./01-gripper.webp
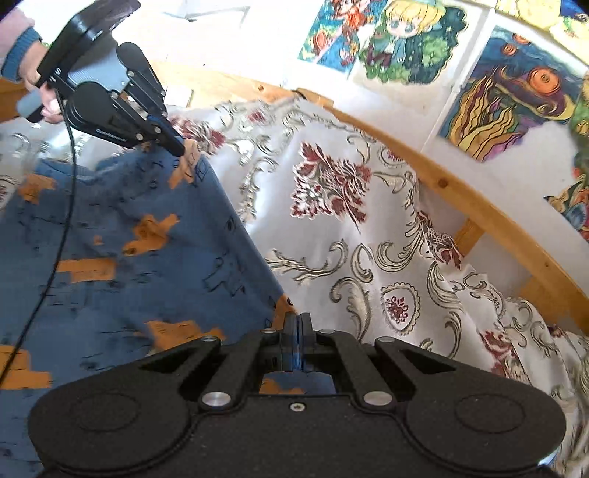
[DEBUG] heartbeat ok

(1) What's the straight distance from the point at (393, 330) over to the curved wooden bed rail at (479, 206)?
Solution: Approximately 14.5 inches
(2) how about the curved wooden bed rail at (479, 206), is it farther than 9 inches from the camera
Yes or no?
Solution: Yes
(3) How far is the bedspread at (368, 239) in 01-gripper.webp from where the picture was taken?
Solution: Approximately 15.5 inches
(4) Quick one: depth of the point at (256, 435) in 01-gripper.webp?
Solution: Approximately 1.8 inches
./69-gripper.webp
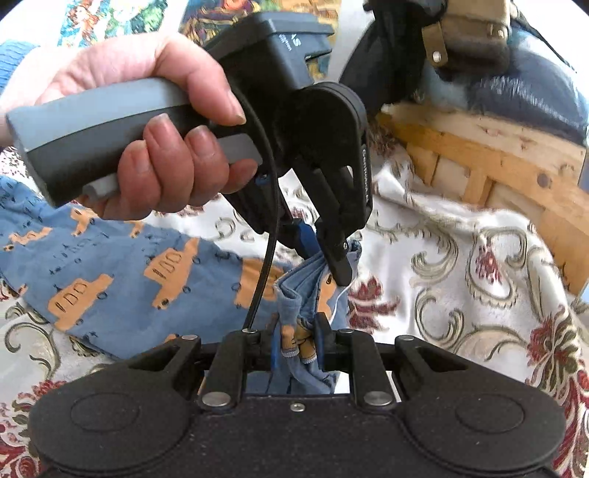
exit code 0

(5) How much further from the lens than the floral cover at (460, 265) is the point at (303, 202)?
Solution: Approximately 8.1 inches
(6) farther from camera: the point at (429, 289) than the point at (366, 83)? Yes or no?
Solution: No
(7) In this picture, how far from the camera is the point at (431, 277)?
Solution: Approximately 10.9 inches
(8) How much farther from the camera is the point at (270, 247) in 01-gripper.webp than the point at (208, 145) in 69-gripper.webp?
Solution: 10.3 inches
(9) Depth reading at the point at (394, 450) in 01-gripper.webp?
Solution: Approximately 1.6 inches
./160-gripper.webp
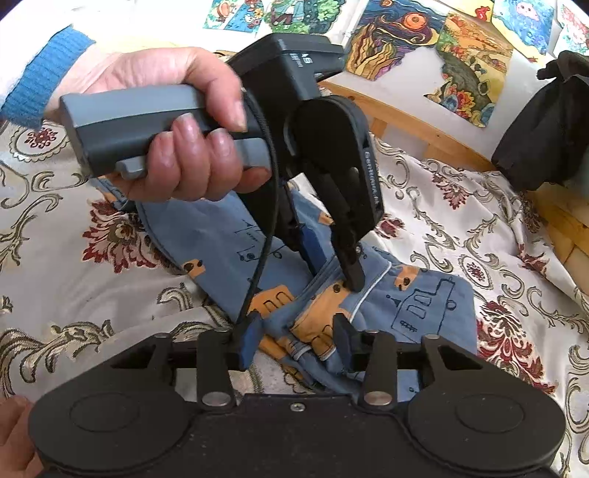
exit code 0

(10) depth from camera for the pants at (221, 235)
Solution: Approximately 8.7 inches
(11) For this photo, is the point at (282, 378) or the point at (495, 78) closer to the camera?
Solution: The point at (282, 378)
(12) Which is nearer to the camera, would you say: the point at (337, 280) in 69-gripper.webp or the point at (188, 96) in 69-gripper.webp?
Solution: The point at (188, 96) in 69-gripper.webp
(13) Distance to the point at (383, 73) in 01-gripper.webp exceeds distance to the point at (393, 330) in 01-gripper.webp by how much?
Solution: Approximately 12.4 inches
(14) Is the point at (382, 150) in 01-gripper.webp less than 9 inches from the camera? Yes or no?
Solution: No
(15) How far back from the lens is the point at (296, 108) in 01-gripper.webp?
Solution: Approximately 20.1 inches
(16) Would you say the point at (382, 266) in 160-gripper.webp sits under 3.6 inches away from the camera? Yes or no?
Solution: No
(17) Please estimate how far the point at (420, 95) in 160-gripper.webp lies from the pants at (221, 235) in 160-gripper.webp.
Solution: Approximately 32.9 inches
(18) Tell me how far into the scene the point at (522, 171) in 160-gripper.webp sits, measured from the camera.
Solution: Approximately 18.2 inches
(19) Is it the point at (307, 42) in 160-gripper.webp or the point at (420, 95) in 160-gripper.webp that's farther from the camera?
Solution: The point at (420, 95) in 160-gripper.webp
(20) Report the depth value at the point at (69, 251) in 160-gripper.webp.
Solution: Approximately 6.0 inches
